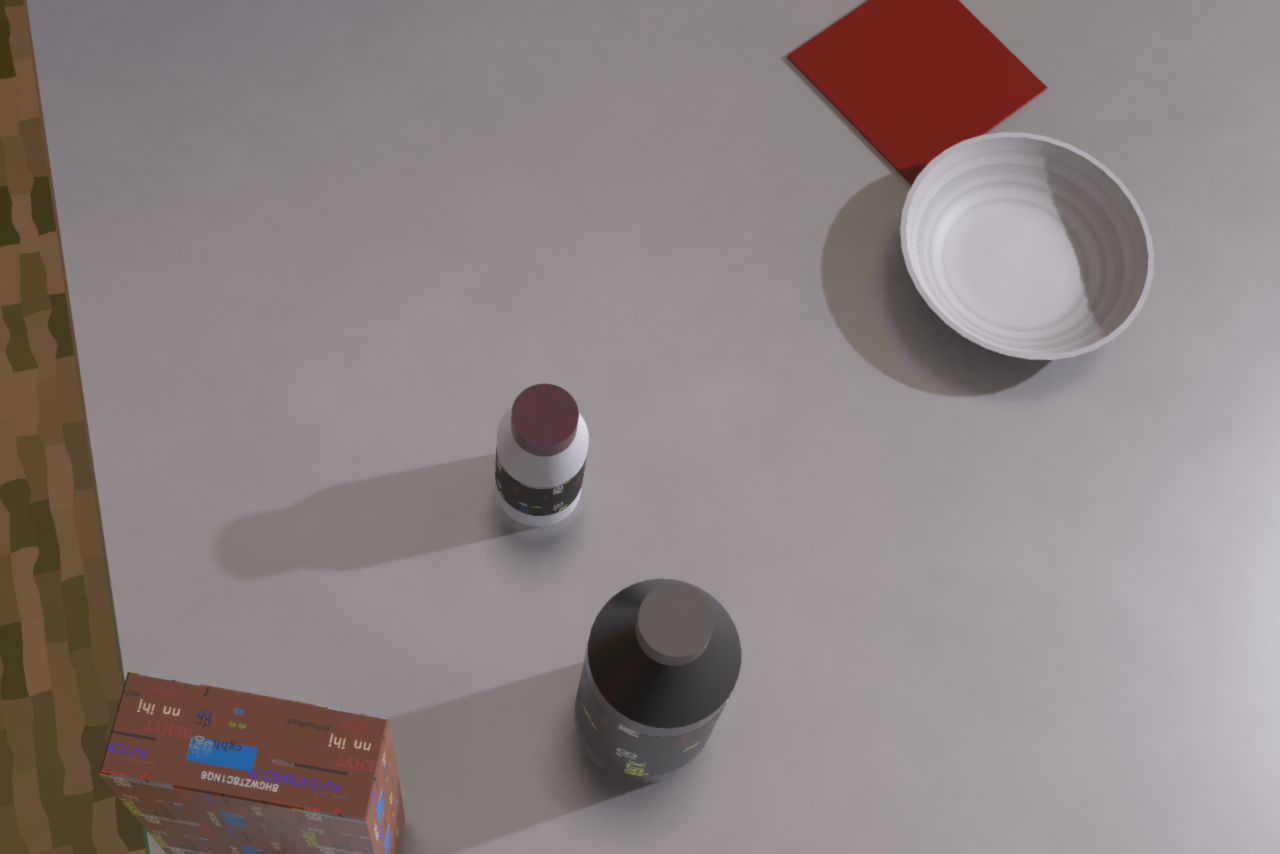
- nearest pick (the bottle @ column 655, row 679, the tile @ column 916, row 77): The bottle
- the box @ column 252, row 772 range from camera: 647 millimetres
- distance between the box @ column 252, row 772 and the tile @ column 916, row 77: 557 millimetres
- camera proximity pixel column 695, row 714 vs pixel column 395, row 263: Pixel column 695, row 714
